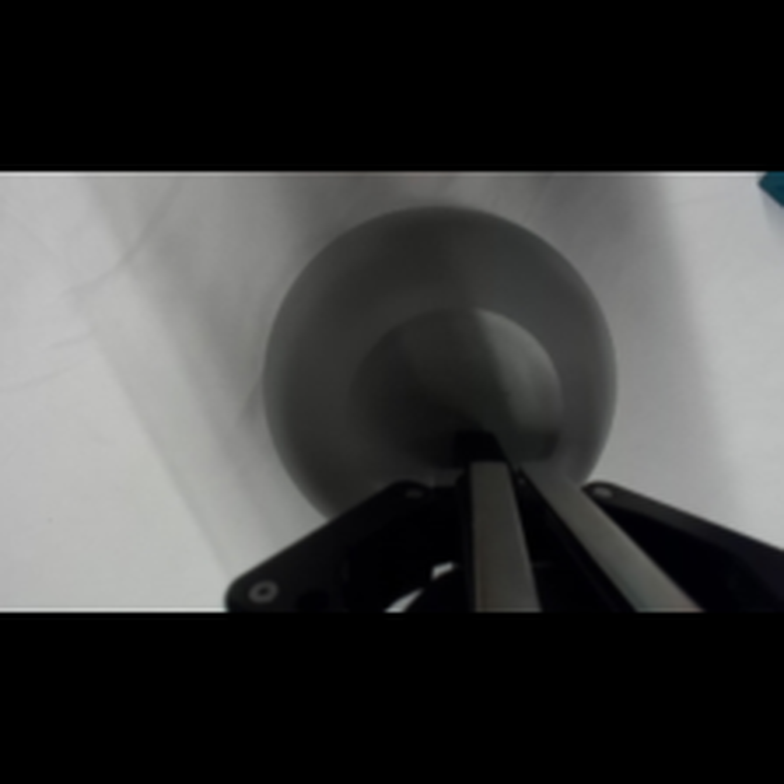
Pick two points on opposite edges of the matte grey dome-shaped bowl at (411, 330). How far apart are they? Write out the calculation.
True span ~ 15.8 cm
Edge pixels: (266, 375), (606, 331)
Apparent span = sqrt((606 - 266)**2 + (375 - 331)**2) = 343 px
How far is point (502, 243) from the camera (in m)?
0.189
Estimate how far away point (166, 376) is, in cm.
21.8
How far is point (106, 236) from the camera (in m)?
0.204
